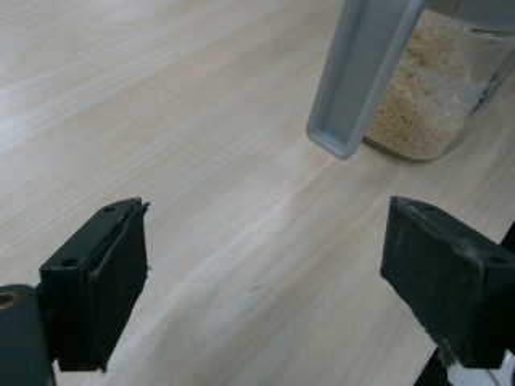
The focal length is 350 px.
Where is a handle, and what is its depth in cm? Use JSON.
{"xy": [377, 23], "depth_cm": 10.6}
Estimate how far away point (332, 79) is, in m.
0.126
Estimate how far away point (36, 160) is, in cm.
16.5
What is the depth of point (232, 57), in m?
0.219
